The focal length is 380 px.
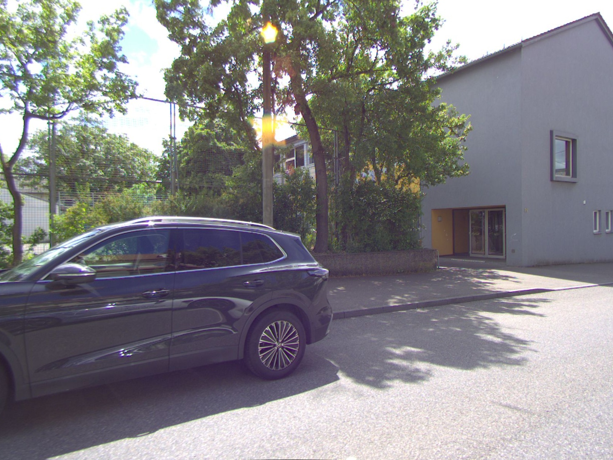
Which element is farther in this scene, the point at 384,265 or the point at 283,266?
the point at 384,265

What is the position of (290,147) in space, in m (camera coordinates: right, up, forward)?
(-0.44, 2.21, 10.45)

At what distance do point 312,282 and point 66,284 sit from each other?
2362 mm

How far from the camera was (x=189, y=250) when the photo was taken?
4.10m

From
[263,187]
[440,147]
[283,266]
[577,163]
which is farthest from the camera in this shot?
[577,163]

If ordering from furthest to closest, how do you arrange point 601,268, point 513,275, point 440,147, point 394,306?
point 601,268
point 513,275
point 440,147
point 394,306

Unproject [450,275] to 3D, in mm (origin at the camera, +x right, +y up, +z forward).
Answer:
(4842, -1476, 12871)

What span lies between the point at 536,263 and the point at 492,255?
247 centimetres

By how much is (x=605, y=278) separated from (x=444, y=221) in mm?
9534

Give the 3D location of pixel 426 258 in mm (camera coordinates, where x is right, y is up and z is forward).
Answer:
(4509, -1050, 14378)

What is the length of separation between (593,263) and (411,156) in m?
13.4

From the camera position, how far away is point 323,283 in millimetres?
4346

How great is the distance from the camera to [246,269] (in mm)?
3837

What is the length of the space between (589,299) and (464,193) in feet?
37.1

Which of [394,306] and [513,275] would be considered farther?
[513,275]

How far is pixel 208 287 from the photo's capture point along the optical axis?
3.51 metres

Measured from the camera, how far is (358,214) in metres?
13.3

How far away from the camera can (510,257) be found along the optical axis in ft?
59.5

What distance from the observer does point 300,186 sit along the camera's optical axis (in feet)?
38.4

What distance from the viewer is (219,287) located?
358 cm

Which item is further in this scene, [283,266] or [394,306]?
[394,306]

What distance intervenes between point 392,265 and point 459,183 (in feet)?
30.2

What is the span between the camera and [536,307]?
833cm
